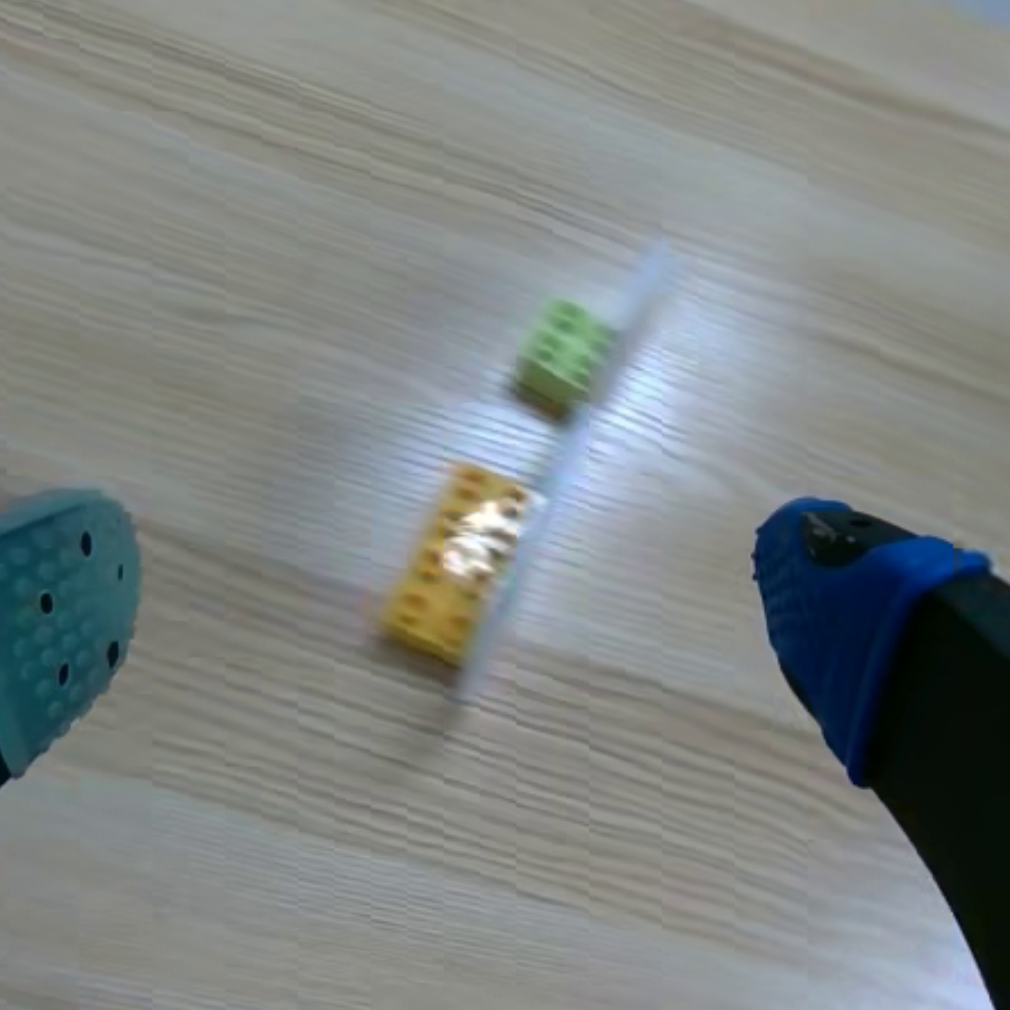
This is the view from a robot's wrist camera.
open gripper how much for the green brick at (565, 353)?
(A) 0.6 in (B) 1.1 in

(B)

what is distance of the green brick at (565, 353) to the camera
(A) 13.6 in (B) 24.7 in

(A)

